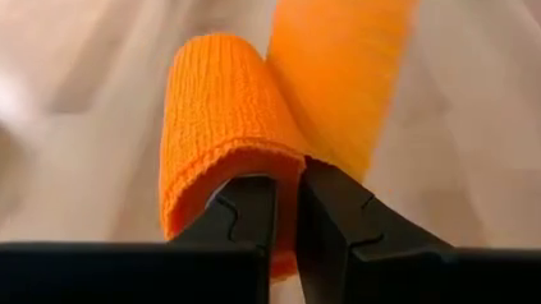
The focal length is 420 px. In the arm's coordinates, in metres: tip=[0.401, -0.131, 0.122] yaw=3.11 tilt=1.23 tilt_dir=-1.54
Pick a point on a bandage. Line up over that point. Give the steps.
Bandage: pixel (224, 138)
Going straight down, the gripper lands at: (276, 167)
Offset right in the image ≈ -0.009 m
Offset up in the image ≈ -0.008 m, after correcting for the viewing angle (in raw pixels, the point is above the landing spot)
Image right, in the arm's axes = (cos(yaw), sin(yaw)) = (cos(3.11), sin(3.11)) = (-1.000, 0.032)
Image up, in the arm's axes = (-sin(yaw), cos(yaw)) = (-0.032, -1.000)
Move = offset right × image right + offset up × image up = -0.009 × (-1.000, 0.032) + (-0.008) × (-0.032, -1.000) = (0.009, 0.008) m
Target = tip + move = (0.401, -0.131) + (0.009, 0.008) = (0.410, -0.123) m
Length of the move = √(0.009² + 0.008²) = 0.012 m
Lined up before the move (within 0.02 m)? 0.012 < 0.02, so yes
